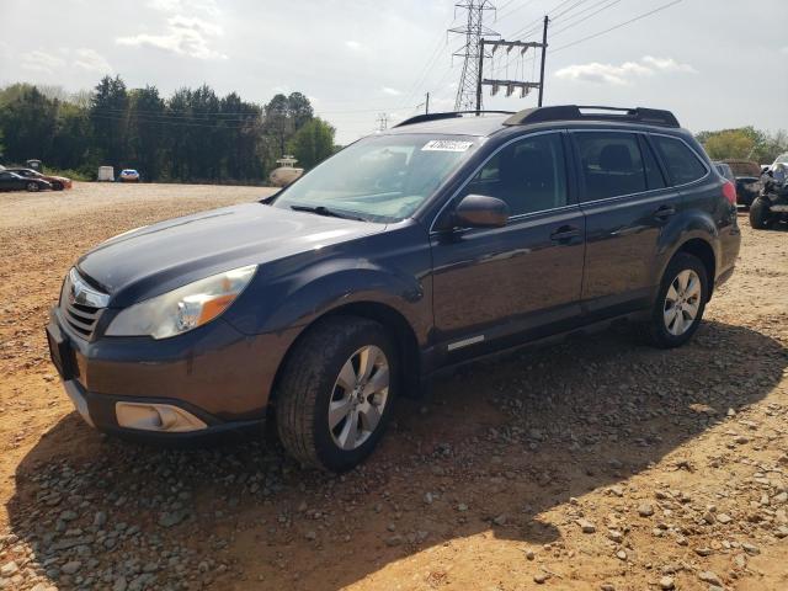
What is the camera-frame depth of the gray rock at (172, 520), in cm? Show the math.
Opposite edges: (158, 521), (187, 516)
Physical size parallel to the image plane ≈ 13.4 cm
Size in pixels = √((187 − 158)² + (521 − 516)²) = 29 px
Focal length ≈ 620 px
Distance from the camera = focal length × physical size ÷ size in pixels = 620 × 13.4 ÷ 29 = 286.5 cm
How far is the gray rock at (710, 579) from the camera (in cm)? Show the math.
Opposite edges: (699, 572), (722, 587)
Physical size parallel to the image plane ≈ 10.8 cm
Size in pixels = √((722 − 699)² + (587 − 572)²) = 27 px
Distance from the camera = focal length × physical size ÷ size in pixels = 620 × 10.8 ÷ 27 = 248.0 cm
